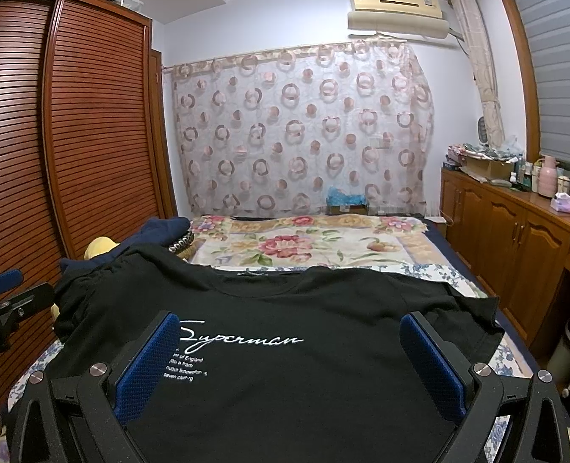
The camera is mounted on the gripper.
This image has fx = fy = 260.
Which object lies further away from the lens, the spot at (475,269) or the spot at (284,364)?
My answer is the spot at (475,269).
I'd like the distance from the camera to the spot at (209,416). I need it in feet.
Maybe 0.6 ft.
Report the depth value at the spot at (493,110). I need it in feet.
Depth: 4.4 ft.
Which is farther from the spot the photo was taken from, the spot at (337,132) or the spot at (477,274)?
That would be the spot at (337,132).
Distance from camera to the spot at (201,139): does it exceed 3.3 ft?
Yes
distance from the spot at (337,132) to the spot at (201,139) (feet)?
Looks like 3.7 ft.
